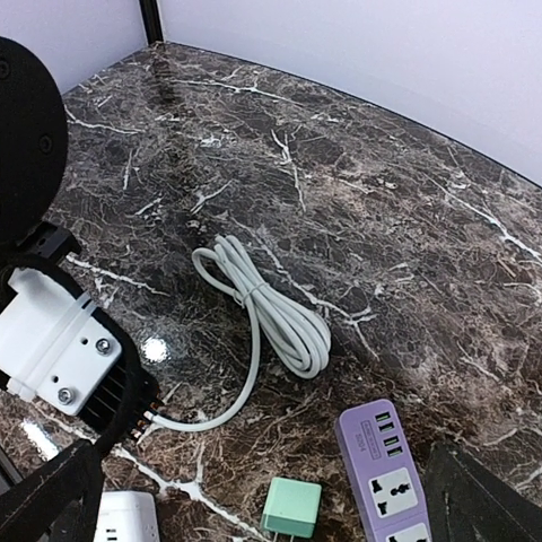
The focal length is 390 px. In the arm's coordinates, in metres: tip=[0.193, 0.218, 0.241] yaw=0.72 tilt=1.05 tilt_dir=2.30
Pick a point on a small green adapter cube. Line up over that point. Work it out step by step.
Small green adapter cube: at (293, 499)
Spot straight below the gripper: (268, 494)
Gap right in the image ~ 0.019 m
Gap up in the image ~ -0.004 m
Image right, in the arm's axes = (cos(yaw), sin(yaw)) = (cos(0.72), sin(0.72)) = (0.752, 0.659)
Image up, in the arm's axes = (-sin(yaw), cos(yaw)) = (-0.659, 0.752)
Move = gap right * image right + gap up * image up = 0.019 * (0.752, 0.659) + (-0.004) * (-0.659, 0.752) = (0.017, 0.010) m
New position = tip + move = (0.193, 0.218) + (0.017, 0.010) = (0.210, 0.228) m
Length of the move = sqrt(0.017**2 + 0.010**2) = 0.01972 m
Lined up before the move (within 0.02 m)? 0.01972 < 0.02, so yes
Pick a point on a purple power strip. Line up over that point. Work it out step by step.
Purple power strip: at (370, 437)
Spot straight below the gripper: (268, 494)
Gap right in the image ~ 0.082 m
Gap up in the image ~ 0.042 m
Image right, in the arm's axes = (cos(yaw), sin(yaw)) = (cos(0.72), sin(0.72)) = (0.752, 0.659)
Image up, in the arm's axes = (-sin(yaw), cos(yaw)) = (-0.659, 0.752)
Move = gap right * image right + gap up * image up = 0.082 * (0.752, 0.659) + 0.042 * (-0.659, 0.752) = (0.034, 0.086) m
New position = tip + move = (0.193, 0.218) + (0.034, 0.086) = (0.227, 0.304) m
Length of the move = sqrt(0.034**2 + 0.086**2) = 0.092 m
Lined up before the move (within 0.02 m)? 0.092 >= 0.02, so no
